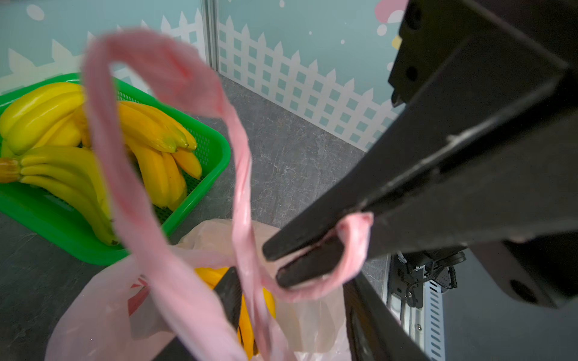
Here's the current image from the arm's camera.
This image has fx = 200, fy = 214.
Question: Tell me the distance between the camera and the spot at pixel 281,188.
A) 10.4 inches
B) 35.8 inches
C) 66.3 inches
D) 19.3 inches
Answer: D

Question: 40 inches — is the spot at pixel 363,273 closer than that to the camera?
A) No
B) Yes
Answer: B

Question: quick check: the spot at pixel 331,97 or the spot at pixel 278,161 closer to cam?
A) the spot at pixel 278,161
B) the spot at pixel 331,97
Answer: A

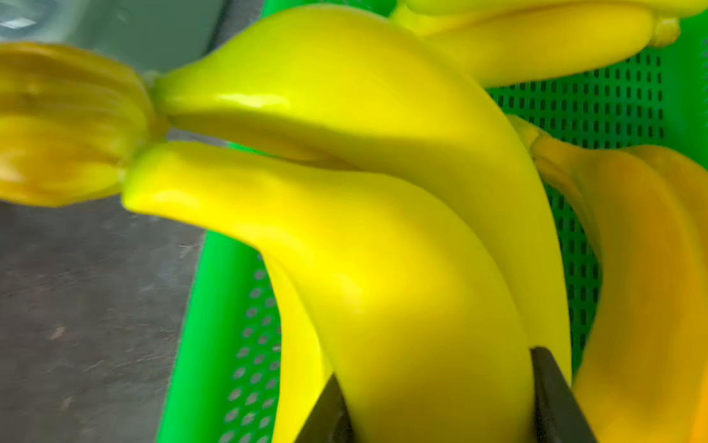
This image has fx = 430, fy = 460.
Question: Tell me the distance between the camera and the spot at pixel 225,269.
A) 5.1 inches
B) 7.6 inches
Answer: B

Question: 8 inches — is the spot at pixel 137,343 closer than that to the camera?
A) No
B) Yes
Answer: A

Question: quick check: the spot at pixel 135,32 or the spot at pixel 354,56 closer to cam?
A) the spot at pixel 135,32
B) the spot at pixel 354,56
Answer: B

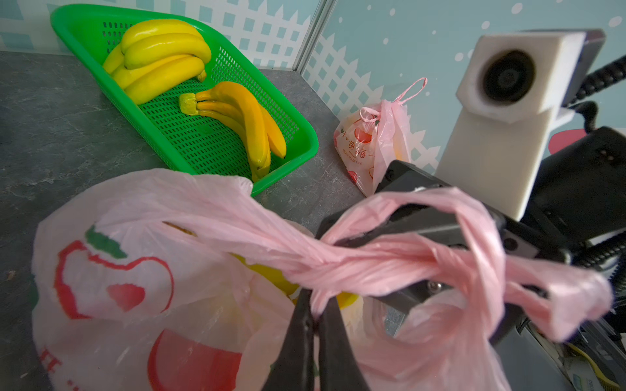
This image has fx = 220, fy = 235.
Question: Tell me the distance between the camera and the spot at pixel 276,82.
A) 26.9 inches
B) 50.2 inches
C) 93.8 inches
Answer: A

Question: 3 inches — is the spot at pixel 375,197 closer than that to the camera?
A) No
B) Yes
Answer: A

Question: quick check: the spot at pixel 133,22 or the spot at pixel 376,220 closer to cam?
A) the spot at pixel 133,22
B) the spot at pixel 376,220
Answer: B

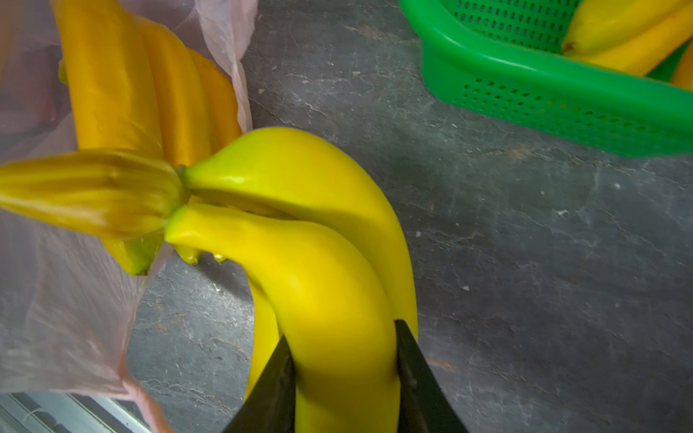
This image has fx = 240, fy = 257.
Question: Tell me the distance between the camera and the spot at pixel 407,407.
A) 2.3 inches
B) 3.7 inches
Answer: A

Question: 4 inches — is the spot at pixel 433,97 closer than that to the camera?
A) No
B) Yes
Answer: A

Question: quick check: the spot at pixel 521,390 or the spot at pixel 367,29 closer to cam?
A) the spot at pixel 521,390
B) the spot at pixel 367,29
Answer: A

